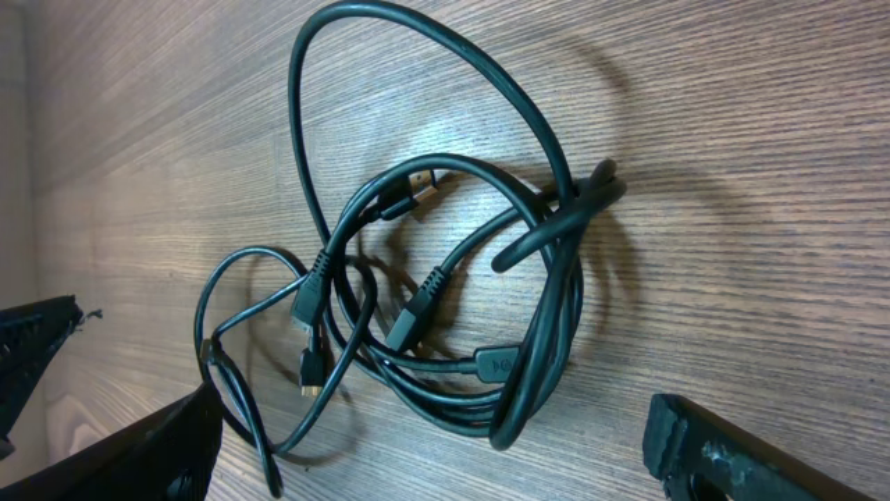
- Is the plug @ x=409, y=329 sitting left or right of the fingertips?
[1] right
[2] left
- [2] left
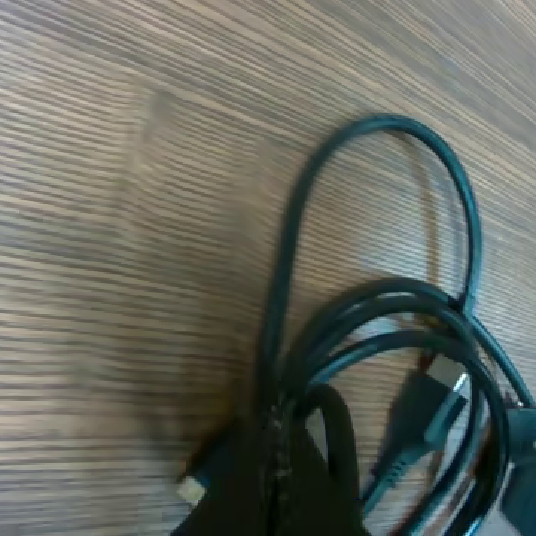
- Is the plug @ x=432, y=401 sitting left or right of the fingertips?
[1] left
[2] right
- [2] right
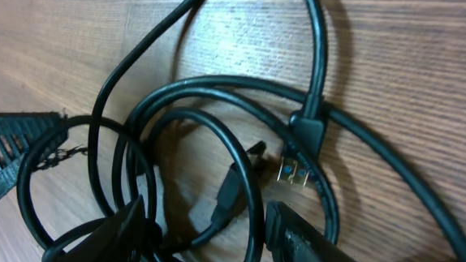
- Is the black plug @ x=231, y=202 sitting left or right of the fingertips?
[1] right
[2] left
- [1] right
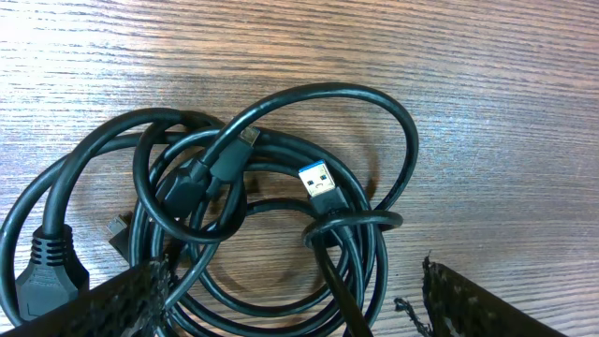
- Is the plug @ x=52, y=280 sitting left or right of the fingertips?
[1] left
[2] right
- [1] left
